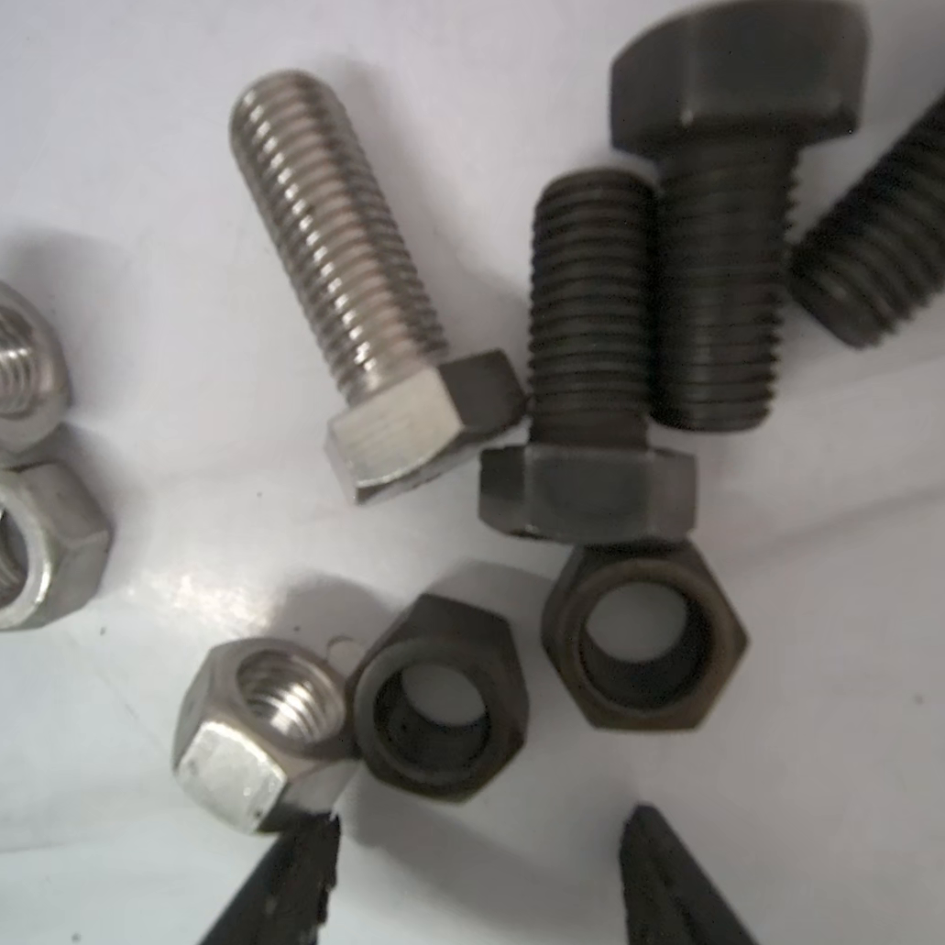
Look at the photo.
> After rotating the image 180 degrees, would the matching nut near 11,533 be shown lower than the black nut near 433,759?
yes
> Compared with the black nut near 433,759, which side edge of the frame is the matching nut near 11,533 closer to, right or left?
left
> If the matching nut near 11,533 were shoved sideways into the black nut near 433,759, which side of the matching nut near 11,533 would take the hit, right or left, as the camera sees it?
right
